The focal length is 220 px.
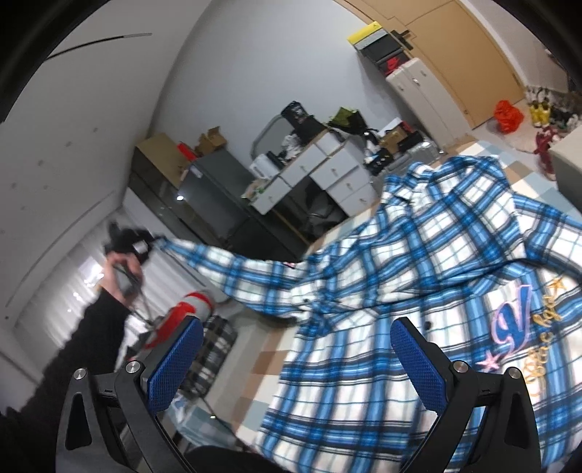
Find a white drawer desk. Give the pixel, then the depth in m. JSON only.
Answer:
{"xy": [320, 170], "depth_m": 1.700}

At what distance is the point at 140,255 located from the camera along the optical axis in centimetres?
38.2

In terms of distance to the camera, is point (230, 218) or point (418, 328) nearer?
point (418, 328)

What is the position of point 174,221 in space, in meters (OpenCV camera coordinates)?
(-1.726, -0.446, 2.773)

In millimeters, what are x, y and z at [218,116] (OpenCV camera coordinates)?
(-918, -1561, 2113)

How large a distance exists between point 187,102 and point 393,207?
2.813 m

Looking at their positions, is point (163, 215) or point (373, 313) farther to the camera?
point (163, 215)

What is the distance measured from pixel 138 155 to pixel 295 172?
226.5 centimetres

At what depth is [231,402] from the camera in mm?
443

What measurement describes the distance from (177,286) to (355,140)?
344.6 cm

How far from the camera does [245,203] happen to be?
2.210 meters

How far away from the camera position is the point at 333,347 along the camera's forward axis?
1.234ft

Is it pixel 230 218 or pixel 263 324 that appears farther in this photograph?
pixel 230 218

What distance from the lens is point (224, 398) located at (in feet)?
1.470

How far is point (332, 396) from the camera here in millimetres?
289

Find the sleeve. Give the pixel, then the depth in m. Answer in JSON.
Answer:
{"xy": [232, 269], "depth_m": 0.530}

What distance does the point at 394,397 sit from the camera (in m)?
0.218

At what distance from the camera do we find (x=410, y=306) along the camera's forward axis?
0.313 meters

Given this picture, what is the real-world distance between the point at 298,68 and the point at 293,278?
2.031 m

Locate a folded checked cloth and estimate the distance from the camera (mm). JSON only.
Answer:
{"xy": [215, 338], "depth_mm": 561}
